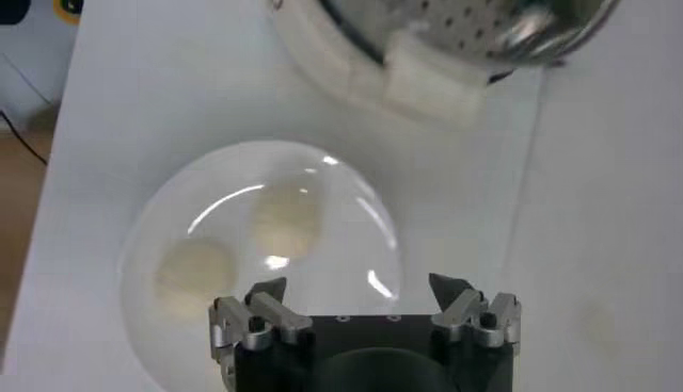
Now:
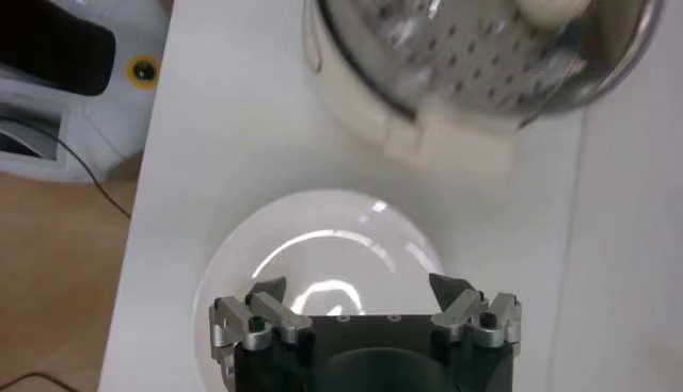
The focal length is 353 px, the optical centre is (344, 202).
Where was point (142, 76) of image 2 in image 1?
[72, 8]
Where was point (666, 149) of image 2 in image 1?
[613, 124]
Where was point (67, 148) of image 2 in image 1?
out of view
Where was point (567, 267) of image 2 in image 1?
[514, 236]
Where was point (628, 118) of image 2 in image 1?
[581, 93]
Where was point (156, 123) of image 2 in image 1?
[82, 47]
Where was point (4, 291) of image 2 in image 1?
out of view
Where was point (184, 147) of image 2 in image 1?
[117, 80]
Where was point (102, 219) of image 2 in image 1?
[23, 175]
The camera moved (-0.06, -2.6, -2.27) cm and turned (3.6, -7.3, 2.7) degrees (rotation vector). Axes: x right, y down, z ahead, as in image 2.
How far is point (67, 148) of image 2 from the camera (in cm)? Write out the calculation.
In image 1: out of view, so can't triangulate
Estimated depth ~ 84.3 cm
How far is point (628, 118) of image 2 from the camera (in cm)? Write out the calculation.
In image 1: (581, 93)
Lens distortion: small
Without the rotation = (581, 93) rotated by (-3.6, 7.3, -2.7) degrees = (641, 94)
Disparity in y = 94 - 118 = -24 px
Pixels from centre = 94 - 202 = -108 px
Depth = (focal length * move down - pixels from centre * move ahead) / disparity = (353 * (-2.6) - (-108) * (-2.27)) / (-24) = (-917.8 - 245.16) / (-24) = -1162.96 / (-24) = 48.5 cm
